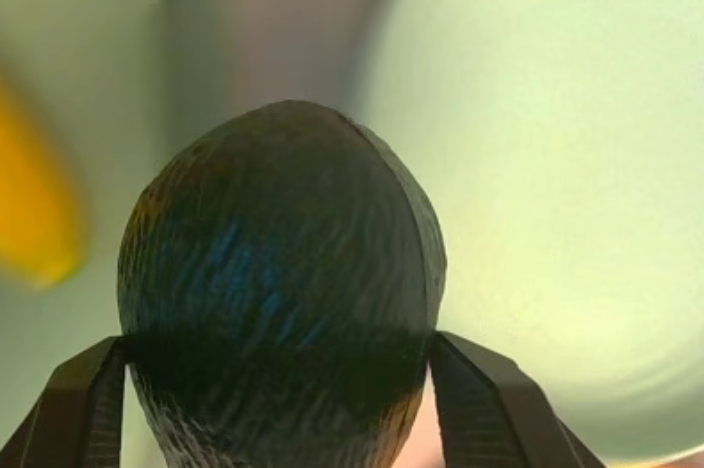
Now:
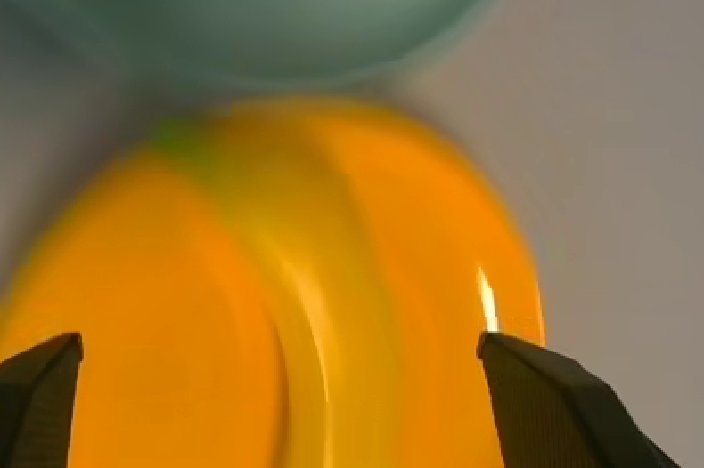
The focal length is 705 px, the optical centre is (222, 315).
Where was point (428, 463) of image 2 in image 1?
out of view
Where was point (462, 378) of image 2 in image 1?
out of view
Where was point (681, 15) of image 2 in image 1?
out of view
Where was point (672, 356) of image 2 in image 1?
out of view
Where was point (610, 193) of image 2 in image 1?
out of view
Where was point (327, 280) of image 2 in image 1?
out of view
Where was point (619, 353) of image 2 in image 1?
out of view
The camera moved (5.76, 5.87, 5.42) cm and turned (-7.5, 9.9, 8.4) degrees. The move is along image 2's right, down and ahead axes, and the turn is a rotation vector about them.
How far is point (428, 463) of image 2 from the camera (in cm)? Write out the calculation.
In image 1: out of view, so can't triangulate
Estimated depth ~ 25.3 cm
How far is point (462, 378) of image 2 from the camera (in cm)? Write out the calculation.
In image 1: out of view, so can't triangulate
Estimated depth ~ 24.8 cm
